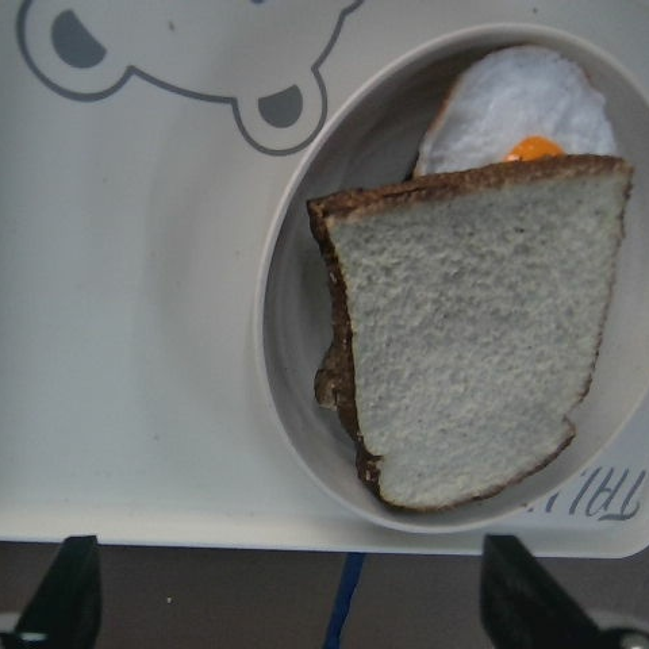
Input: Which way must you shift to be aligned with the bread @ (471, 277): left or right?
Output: right
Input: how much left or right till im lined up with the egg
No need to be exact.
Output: 9 centimetres right
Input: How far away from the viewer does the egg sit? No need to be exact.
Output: approx. 22 centimetres
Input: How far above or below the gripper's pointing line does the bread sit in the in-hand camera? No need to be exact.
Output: 7 centimetres up
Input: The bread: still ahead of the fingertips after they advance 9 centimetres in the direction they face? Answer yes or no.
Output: no
